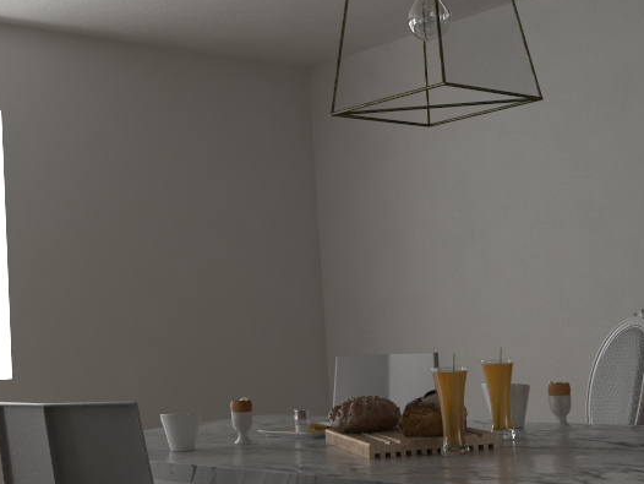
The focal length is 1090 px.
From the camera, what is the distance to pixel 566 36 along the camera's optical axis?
5173mm

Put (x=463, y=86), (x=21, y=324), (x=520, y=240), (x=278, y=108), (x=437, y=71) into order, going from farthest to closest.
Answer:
(x=278, y=108) > (x=437, y=71) > (x=520, y=240) > (x=21, y=324) > (x=463, y=86)

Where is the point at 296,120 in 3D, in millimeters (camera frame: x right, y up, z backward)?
(-149, 712, -6373)

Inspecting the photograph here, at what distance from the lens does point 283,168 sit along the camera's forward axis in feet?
20.5

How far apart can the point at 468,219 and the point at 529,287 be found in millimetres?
505

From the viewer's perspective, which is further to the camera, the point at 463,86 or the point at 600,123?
the point at 600,123

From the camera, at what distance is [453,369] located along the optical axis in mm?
2033

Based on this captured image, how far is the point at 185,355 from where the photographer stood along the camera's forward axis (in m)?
5.65

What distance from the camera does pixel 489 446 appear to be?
2.15m

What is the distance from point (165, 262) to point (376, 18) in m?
1.65

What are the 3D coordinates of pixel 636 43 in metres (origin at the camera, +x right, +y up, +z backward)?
(1.40, 0.89, -4.91)

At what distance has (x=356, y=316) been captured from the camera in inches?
243

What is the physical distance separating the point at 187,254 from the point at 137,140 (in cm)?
66

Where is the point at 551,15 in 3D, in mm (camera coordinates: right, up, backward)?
(1095, 1082, -5235)

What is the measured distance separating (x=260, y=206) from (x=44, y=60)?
1.49 meters

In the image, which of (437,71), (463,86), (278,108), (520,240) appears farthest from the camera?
(278,108)

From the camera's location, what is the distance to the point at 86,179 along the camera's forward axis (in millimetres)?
5349

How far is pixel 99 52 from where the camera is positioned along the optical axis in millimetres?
5482

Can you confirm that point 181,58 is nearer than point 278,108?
Yes

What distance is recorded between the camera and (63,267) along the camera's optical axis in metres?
5.21

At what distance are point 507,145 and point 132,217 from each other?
6.30ft

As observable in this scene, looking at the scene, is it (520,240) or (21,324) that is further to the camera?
(520,240)

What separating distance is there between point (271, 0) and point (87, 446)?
11.9 ft
